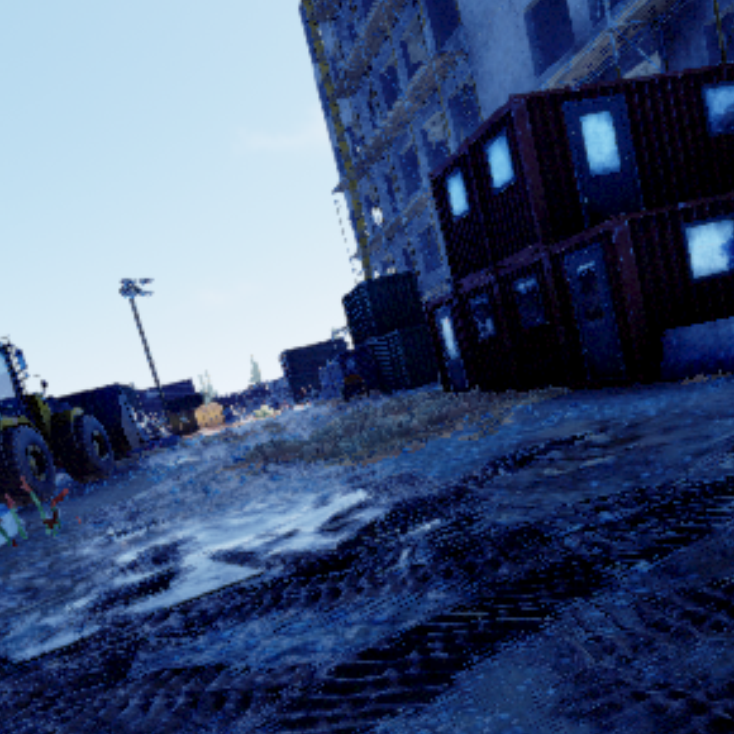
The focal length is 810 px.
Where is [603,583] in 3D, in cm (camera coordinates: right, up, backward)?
(122, -111, -390)

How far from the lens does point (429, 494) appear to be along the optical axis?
291 inches

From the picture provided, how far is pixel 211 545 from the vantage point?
861 centimetres

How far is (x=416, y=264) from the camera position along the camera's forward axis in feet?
152

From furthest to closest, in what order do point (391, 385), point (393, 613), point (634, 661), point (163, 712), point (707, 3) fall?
point (391, 385) > point (707, 3) > point (393, 613) > point (163, 712) > point (634, 661)

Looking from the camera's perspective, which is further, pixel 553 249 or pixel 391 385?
pixel 391 385

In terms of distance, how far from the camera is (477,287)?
1858 centimetres

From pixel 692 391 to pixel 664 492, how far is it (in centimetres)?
538

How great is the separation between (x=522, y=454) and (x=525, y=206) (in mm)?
8128

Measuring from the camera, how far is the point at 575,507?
5.80m

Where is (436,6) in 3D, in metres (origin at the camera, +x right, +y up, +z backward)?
(3.36, 15.00, -38.66)

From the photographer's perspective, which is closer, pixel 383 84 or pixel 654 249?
pixel 654 249

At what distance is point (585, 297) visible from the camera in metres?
14.1

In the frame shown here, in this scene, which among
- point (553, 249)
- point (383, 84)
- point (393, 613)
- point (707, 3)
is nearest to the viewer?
point (393, 613)

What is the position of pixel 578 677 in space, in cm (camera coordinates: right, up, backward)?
(82, -119, -288)

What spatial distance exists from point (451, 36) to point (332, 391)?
78.2 feet

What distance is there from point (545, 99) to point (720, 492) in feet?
38.2

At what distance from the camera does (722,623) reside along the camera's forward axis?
3040mm

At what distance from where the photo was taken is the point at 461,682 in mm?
2966

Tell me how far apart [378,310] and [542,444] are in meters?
29.3

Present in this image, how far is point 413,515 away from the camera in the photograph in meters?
6.88

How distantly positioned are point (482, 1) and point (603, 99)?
19.5 meters

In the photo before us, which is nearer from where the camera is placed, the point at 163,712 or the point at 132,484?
the point at 163,712
